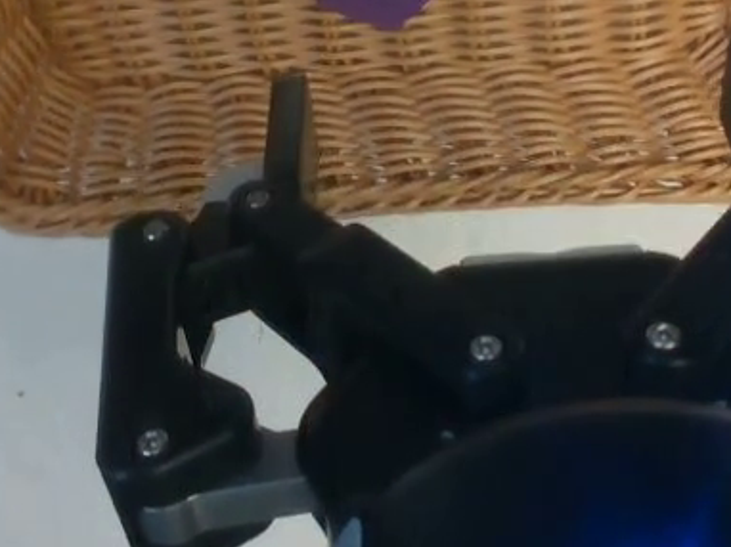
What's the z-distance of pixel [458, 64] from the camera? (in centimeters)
41
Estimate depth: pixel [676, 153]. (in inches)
15
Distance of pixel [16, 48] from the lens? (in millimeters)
388
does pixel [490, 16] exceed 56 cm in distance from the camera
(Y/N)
N.
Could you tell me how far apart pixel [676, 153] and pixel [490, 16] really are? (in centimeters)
8
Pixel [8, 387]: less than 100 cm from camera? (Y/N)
Y.
